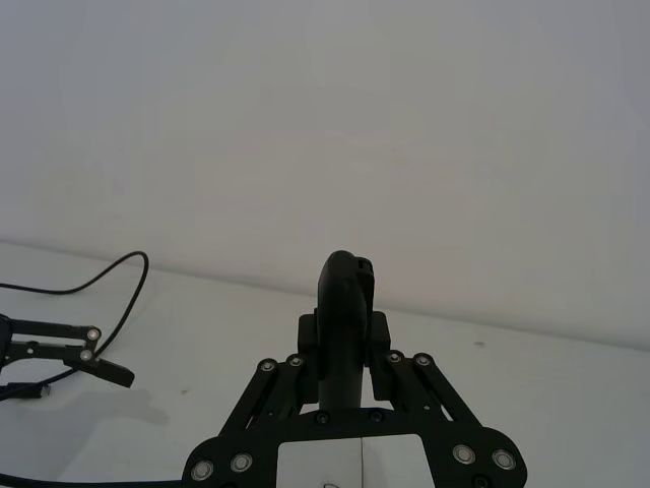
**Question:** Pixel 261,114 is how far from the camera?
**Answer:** 14.9 inches

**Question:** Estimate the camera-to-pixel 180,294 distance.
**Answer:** 16.9 inches

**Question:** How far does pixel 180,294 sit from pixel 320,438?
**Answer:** 14.2 inches

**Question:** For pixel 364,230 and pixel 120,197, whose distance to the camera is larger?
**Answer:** Pixel 120,197

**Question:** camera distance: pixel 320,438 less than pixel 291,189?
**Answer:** Yes

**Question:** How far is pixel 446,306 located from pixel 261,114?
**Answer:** 10.3 inches

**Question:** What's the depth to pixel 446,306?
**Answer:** 15.8 inches

